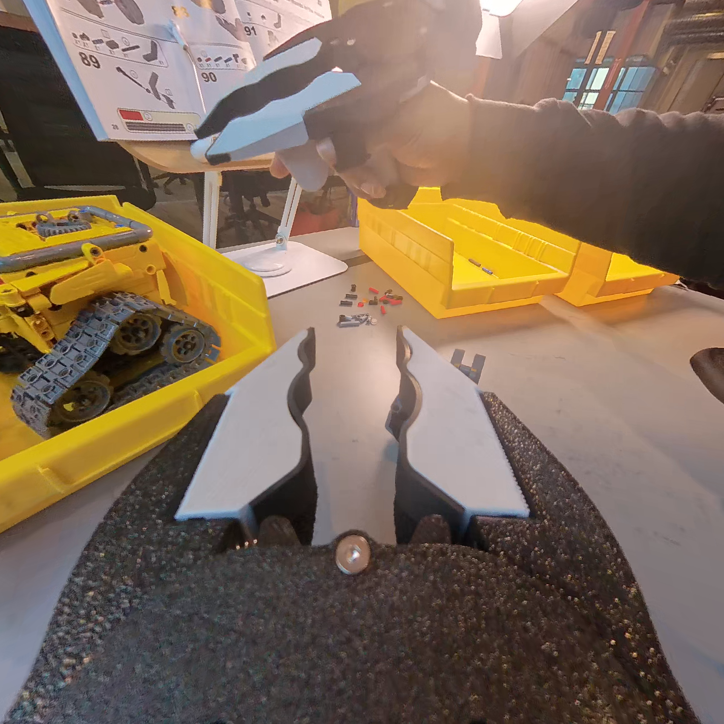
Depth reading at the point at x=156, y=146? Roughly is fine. The point at x=156, y=146 sits about 0.26 m away.
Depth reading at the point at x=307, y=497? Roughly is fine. The point at x=307, y=497 sits about 0.08 m away.
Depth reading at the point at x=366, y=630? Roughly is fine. The point at x=366, y=630 sits about 0.04 m away.
